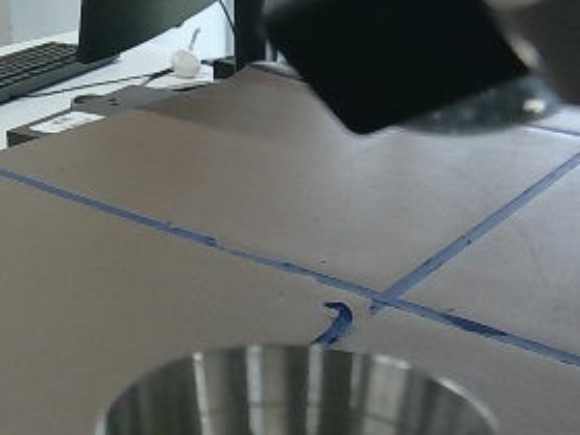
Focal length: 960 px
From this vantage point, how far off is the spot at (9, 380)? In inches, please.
The depth is 19.1 inches.
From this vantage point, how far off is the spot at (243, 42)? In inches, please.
The depth is 47.4 inches.
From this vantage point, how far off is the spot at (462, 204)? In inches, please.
The depth is 29.2 inches.
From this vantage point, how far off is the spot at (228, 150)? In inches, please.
The depth is 33.3 inches.
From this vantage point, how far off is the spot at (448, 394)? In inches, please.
The depth is 8.7 inches.
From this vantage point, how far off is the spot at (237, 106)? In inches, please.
The depth is 38.3 inches.
